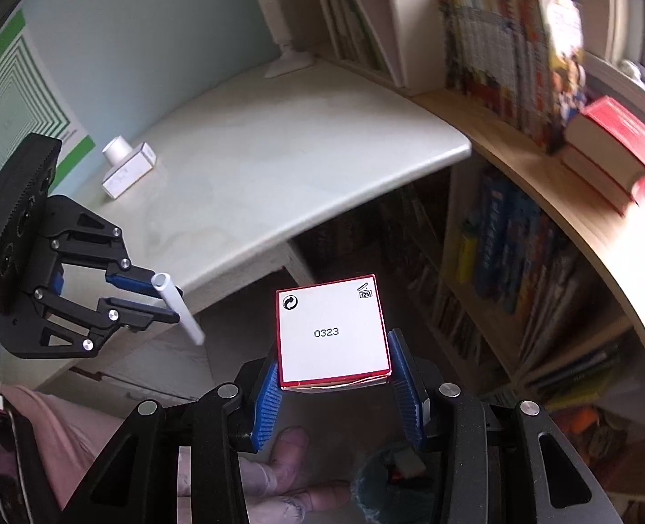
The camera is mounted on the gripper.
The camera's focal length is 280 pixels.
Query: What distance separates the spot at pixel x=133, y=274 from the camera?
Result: 16.4 centimetres
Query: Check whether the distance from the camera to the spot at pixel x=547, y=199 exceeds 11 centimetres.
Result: yes
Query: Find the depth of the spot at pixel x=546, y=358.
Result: 29.4 centimetres
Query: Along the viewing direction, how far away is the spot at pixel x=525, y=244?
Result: 34.8 centimetres
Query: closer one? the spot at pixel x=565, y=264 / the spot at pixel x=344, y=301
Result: the spot at pixel x=344, y=301
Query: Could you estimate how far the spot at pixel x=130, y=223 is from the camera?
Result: 34.4 centimetres
